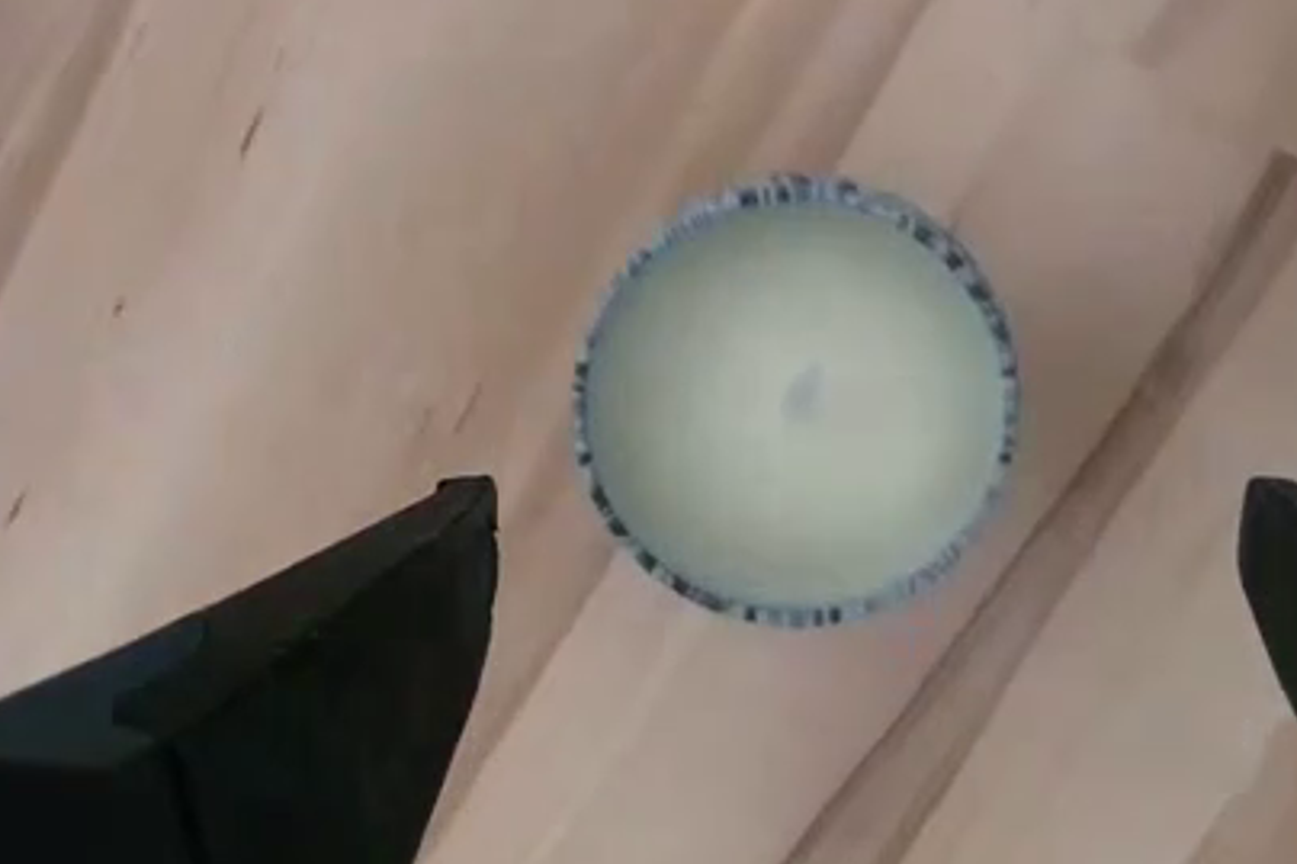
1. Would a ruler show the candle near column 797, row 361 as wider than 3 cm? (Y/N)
Y
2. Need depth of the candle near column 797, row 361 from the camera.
approx. 13.8 cm
